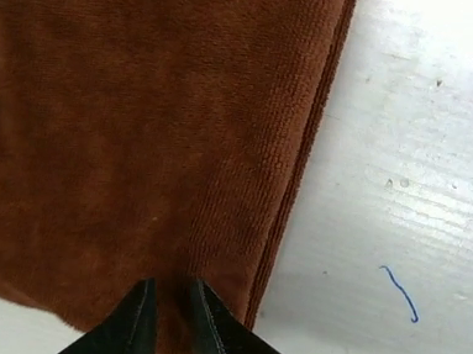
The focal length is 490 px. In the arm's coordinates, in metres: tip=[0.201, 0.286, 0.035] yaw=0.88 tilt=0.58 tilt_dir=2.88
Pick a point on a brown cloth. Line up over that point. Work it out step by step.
Brown cloth: pixel (101, 98)
Going straight down, the gripper lands at: (179, 280)
Gap right in the picture ≈ -0.024 m
Gap up in the picture ≈ 0.056 m
Picture right, in the arm's axes = (cos(yaw), sin(yaw)) = (cos(0.88), sin(0.88)) = (0.637, 0.771)
Picture up, in the arm's axes = (-sin(yaw), cos(yaw)) = (-0.771, 0.637)
Move = gap right × picture right + gap up × picture up = -0.024 × (0.637, 0.771) + 0.056 × (-0.771, 0.637) = (-0.058, 0.017) m
Goal = tip + move = (0.201, 0.286) + (-0.058, 0.017) = (0.143, 0.303) m
Distance to move = √((-0.058)² + 0.017²) = 0.060 m
Lined up to begin with (within 0.02 m)? 0.060 ≥ 0.02, so no
